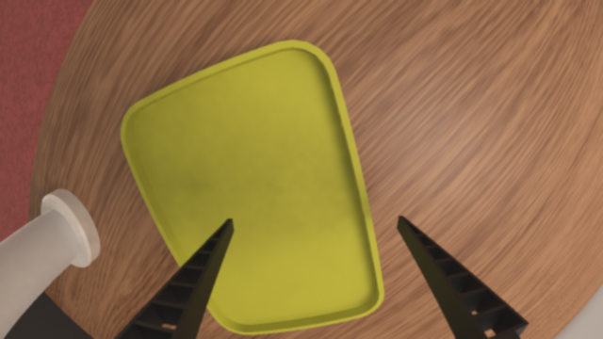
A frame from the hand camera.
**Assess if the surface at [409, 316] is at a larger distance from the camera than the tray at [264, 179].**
Yes

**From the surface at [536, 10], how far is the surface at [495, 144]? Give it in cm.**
About 14.1 centimeters

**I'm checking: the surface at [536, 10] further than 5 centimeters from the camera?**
Yes

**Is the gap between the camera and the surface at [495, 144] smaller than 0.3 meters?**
Yes

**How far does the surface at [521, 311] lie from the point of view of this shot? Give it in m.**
About 0.232 meters

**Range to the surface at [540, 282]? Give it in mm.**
About 215 millimeters

